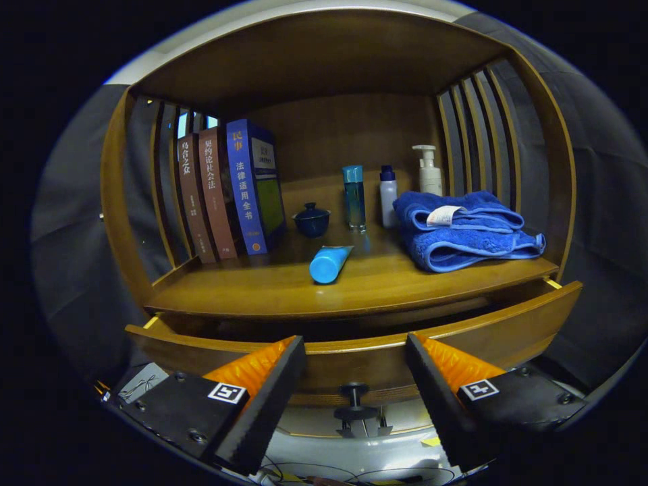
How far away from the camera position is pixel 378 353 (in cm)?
12.4

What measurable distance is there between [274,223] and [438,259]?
1.052 feet

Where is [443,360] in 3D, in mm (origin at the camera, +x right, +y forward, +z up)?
(62, 90, -73)

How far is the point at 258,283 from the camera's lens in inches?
10.35

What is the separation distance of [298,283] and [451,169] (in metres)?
0.422

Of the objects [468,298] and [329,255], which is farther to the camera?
[329,255]

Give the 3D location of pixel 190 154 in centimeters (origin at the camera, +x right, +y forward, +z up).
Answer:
(-23.7, 30.3, 17.6)

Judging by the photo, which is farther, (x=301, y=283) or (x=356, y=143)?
(x=356, y=143)

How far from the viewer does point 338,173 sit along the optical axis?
0.488 metres

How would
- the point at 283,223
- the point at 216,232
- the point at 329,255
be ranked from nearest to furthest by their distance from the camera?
the point at 329,255
the point at 216,232
the point at 283,223

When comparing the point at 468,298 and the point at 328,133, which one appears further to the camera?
the point at 328,133

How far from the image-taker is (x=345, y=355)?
0.414 ft

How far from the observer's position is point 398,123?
430 millimetres

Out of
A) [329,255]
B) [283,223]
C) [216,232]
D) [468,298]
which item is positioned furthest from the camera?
[283,223]

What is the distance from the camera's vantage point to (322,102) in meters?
0.429

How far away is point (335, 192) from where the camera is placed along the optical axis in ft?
1.652

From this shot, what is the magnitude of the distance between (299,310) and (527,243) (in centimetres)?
28.1

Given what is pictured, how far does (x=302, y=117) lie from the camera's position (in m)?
0.447

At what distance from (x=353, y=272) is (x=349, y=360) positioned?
13.8 cm

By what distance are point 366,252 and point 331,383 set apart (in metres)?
0.211

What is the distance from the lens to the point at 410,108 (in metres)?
0.411

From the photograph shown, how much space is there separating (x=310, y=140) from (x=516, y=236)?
1.521 feet

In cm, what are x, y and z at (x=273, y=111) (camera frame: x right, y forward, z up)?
(-13.8, 44.5, 36.9)
